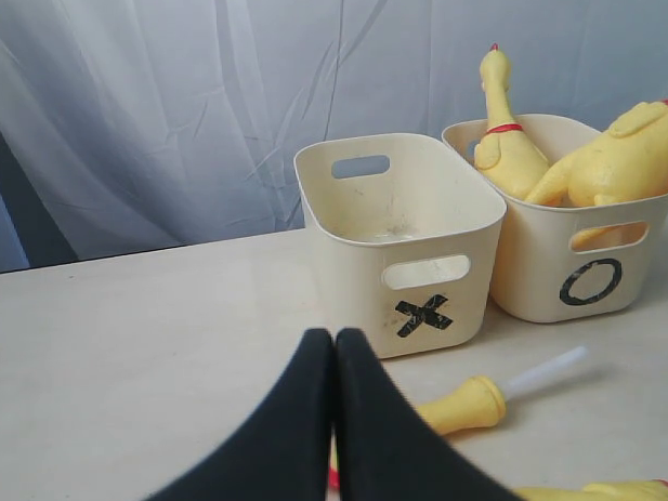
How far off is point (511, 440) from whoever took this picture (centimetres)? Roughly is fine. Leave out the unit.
45
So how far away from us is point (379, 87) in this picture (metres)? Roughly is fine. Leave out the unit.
0.81
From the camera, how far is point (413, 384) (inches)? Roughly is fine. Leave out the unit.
20
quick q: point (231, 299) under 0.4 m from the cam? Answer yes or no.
No
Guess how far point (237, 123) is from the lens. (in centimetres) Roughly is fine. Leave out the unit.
81
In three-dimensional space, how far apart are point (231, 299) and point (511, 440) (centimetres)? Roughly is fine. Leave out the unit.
33
